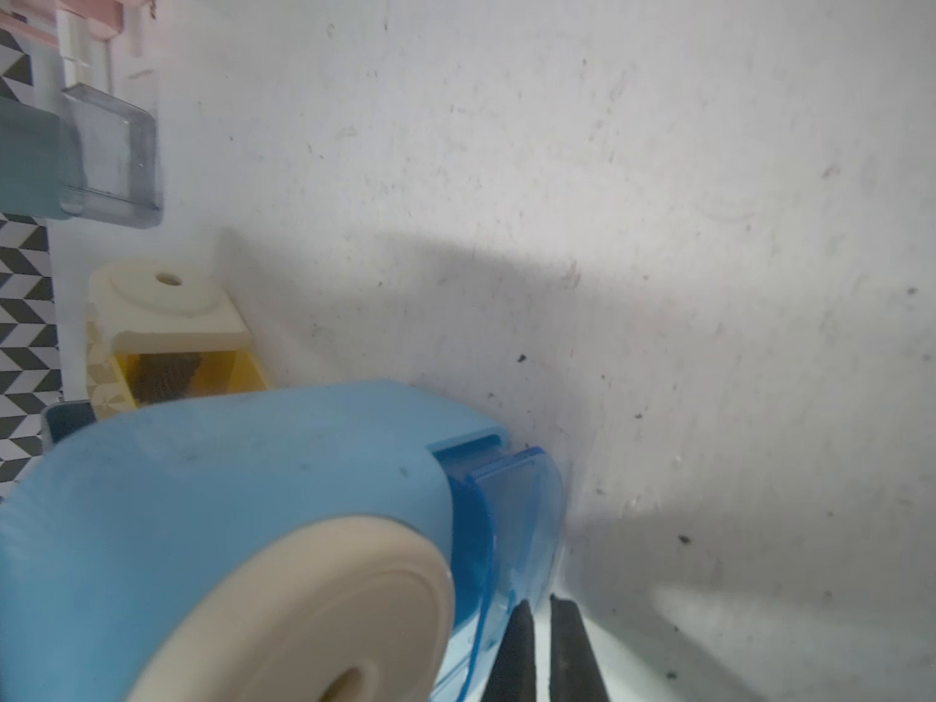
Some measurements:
in gripper-cam coordinates, is the translucent blue plastic tray located at (520, 511) an up move or a down move?
Pointing the TCP at the translucent blue plastic tray located at (520, 511) means moving it in the image up.
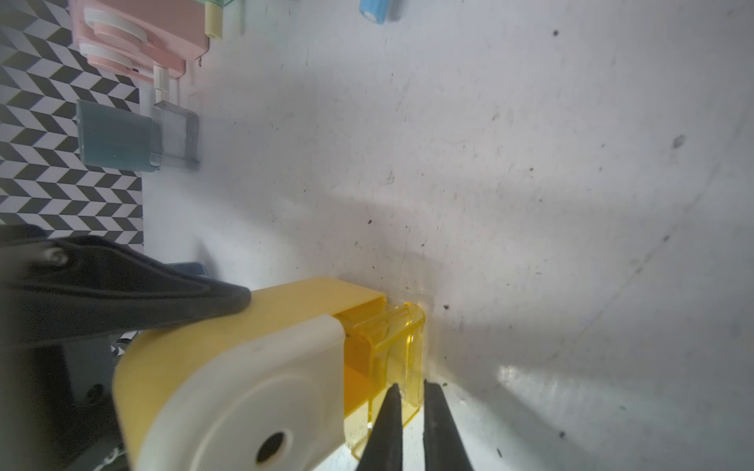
in gripper-cam coordinates, is the yellow pencil sharpener located at (227, 358) an up move or a down move?
Pointing the TCP at the yellow pencil sharpener located at (227, 358) means moving it in the image up.
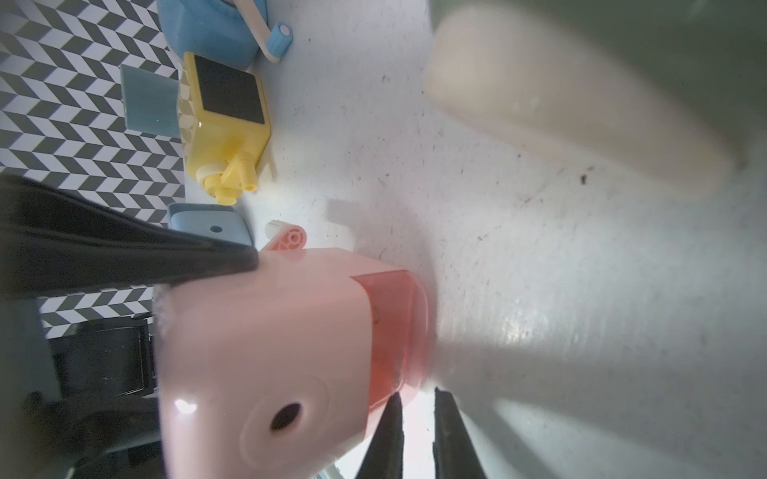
in gripper-cam coordinates, is the translucent red plastic tray located at (389, 328) an up move or a down move?
Pointing the TCP at the translucent red plastic tray located at (389, 328) means moving it in the image up.
